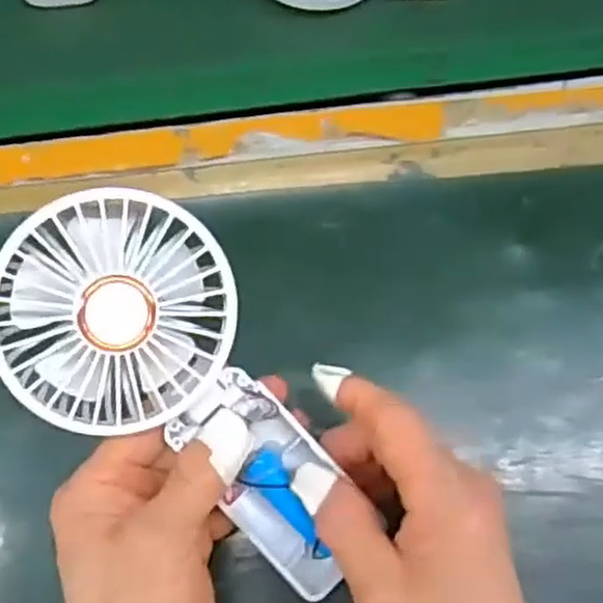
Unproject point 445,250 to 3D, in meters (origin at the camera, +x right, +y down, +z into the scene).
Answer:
(0.077, -0.028, 0.399)

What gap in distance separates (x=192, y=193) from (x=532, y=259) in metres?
0.18

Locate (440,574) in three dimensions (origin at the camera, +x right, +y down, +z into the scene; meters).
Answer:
(0.046, 0.091, 0.257)

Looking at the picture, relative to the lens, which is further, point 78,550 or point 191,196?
point 191,196

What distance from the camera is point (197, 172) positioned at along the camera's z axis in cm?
39.4

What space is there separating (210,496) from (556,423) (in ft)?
0.63

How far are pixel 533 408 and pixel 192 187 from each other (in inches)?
8.19

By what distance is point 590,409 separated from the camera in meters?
0.38

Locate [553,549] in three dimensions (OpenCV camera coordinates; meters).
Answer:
(0.117, 0.115, 0.361)

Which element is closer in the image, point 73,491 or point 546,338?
point 73,491

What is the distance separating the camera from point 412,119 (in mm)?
411

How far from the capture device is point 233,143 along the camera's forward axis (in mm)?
401

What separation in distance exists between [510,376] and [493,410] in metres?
0.02

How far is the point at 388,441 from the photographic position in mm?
277

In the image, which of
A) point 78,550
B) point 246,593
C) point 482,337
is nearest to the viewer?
point 78,550

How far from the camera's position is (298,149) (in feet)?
1.32

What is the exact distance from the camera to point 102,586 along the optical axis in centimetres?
25.9

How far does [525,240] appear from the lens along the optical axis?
0.40 m

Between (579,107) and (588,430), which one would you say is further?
(579,107)

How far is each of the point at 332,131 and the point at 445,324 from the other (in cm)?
12.2

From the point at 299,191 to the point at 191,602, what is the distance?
0.22m

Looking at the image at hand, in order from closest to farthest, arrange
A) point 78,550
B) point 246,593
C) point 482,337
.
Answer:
point 78,550 → point 246,593 → point 482,337

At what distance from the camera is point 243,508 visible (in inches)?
11.78
